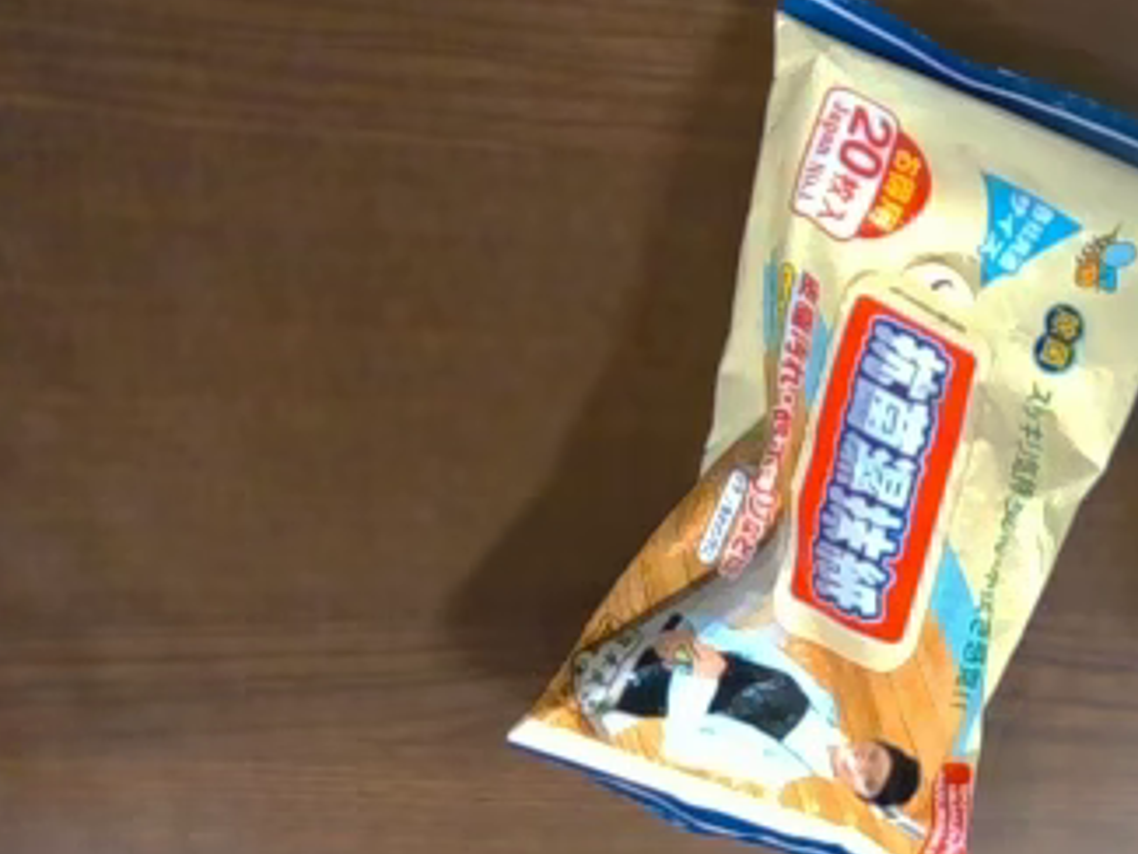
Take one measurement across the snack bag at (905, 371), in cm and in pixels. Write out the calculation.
True size: about 22.0 cm
Edges: (727, 835), (1019, 77)
Size in the image = sqrt((1019 - 727)^2 + (835 - 77)^2) = 812 px
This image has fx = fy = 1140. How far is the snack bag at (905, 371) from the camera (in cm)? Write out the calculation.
Distance from the camera = focal length * true size / size in the image = 1140 * 22.0 / 812 = 30.9 cm
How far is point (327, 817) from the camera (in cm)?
32.9
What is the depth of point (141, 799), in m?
0.324
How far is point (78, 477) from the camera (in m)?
0.314
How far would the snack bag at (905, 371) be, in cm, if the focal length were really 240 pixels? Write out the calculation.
Distance from the camera = focal length * true size / size in the image = 240 * 22.0 / 812 = 6.5 cm
